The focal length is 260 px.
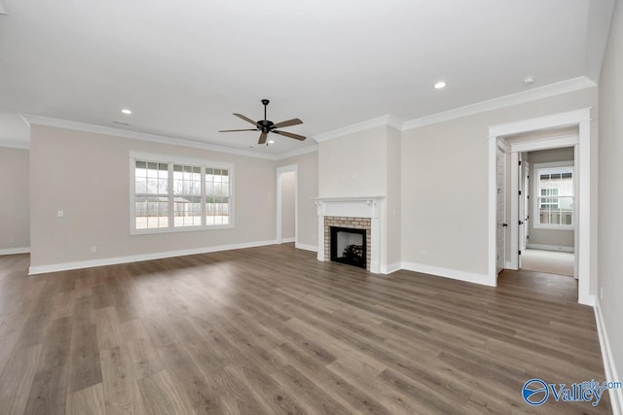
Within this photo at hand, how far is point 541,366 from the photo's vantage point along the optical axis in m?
2.02

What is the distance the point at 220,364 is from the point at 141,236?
4.99 m

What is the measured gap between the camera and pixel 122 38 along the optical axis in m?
2.49

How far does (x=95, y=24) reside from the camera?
90.7 inches

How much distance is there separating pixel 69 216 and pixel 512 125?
7994 millimetres

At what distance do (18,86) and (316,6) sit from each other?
4.27 m

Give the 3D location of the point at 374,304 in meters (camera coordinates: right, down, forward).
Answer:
(0.80, 1.24, 3.27)

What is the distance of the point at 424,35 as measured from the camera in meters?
2.44

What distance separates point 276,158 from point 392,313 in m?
6.29

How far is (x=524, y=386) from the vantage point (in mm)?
1813

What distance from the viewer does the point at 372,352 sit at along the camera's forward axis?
2.22 meters

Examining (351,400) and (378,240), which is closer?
(351,400)

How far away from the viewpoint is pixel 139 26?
232 cm

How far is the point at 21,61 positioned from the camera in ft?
9.46

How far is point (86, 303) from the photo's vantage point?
3.34 metres

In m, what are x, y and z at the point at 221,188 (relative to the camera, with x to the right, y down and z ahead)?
(-2.52, -0.55, 7.20)

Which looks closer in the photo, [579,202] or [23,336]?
[23,336]

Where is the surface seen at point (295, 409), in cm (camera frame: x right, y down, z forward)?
(-10, 127, 161)

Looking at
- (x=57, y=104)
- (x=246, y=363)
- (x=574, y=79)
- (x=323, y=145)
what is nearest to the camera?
(x=246, y=363)

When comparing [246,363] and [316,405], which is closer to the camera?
[316,405]

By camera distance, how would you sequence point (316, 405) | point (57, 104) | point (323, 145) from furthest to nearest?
point (323, 145), point (57, 104), point (316, 405)

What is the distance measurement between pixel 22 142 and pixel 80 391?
8389mm

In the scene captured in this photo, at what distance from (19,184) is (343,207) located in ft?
28.1
